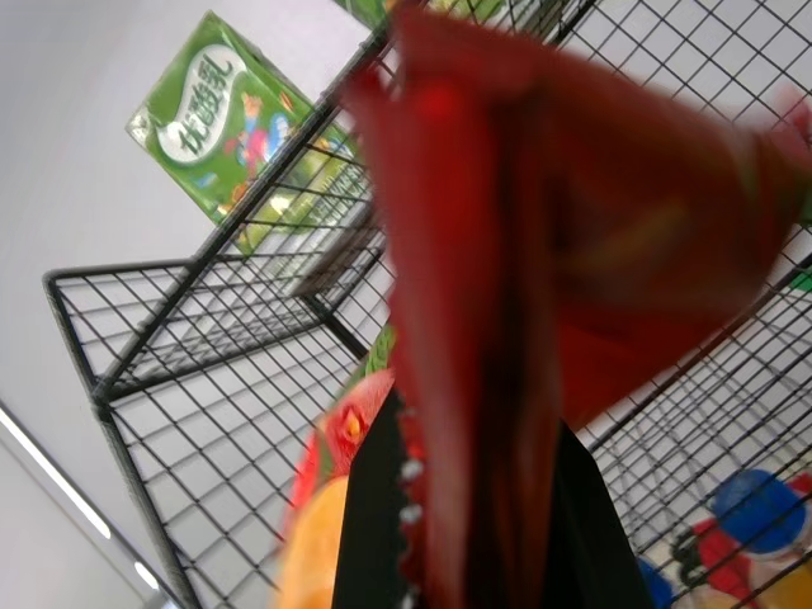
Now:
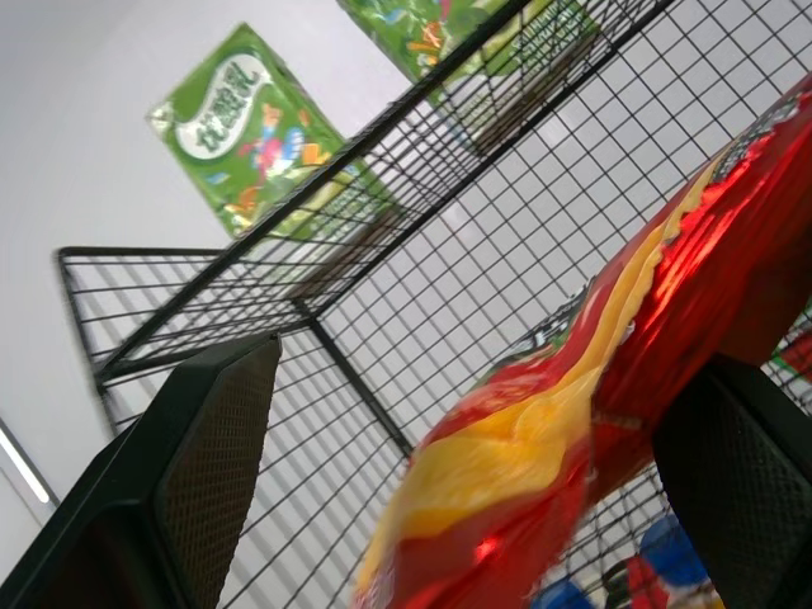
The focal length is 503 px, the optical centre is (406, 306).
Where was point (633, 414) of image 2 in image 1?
moved
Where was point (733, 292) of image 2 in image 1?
moved
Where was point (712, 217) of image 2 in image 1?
moved
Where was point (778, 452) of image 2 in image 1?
on the gripper
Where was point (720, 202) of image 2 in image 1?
moved
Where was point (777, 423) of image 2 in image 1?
on the gripper
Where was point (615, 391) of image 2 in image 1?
moved
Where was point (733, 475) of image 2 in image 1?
on the gripper
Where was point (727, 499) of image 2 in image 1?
on the gripper
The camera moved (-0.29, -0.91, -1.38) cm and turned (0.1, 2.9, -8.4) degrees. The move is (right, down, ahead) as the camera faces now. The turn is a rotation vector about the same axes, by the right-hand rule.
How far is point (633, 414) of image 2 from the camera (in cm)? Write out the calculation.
Same point in image 1: it moved, so can't triangulate
Depth: about 7.8 cm
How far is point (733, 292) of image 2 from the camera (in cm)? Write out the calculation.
Same point in image 1: it moved, so can't triangulate
Depth: about 7.3 cm
